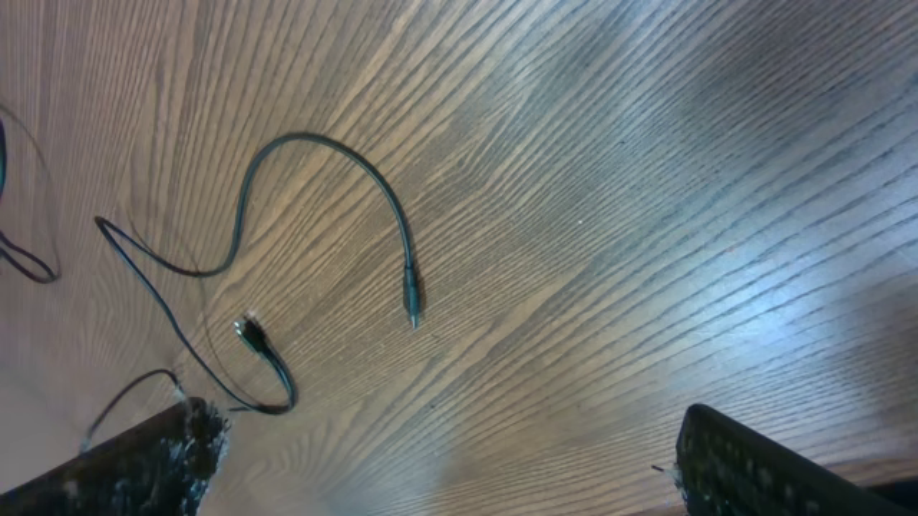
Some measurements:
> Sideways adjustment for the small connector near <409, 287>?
About 0.033 meters left, I think.
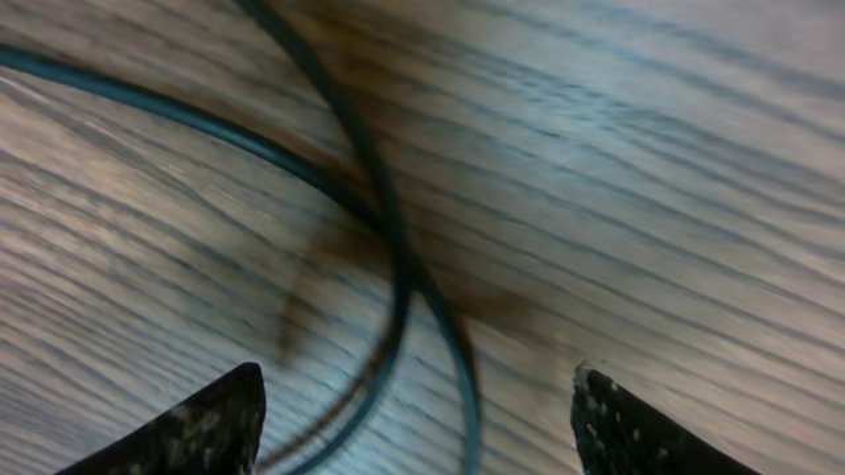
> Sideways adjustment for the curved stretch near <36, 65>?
About 0.081 meters left, I think.
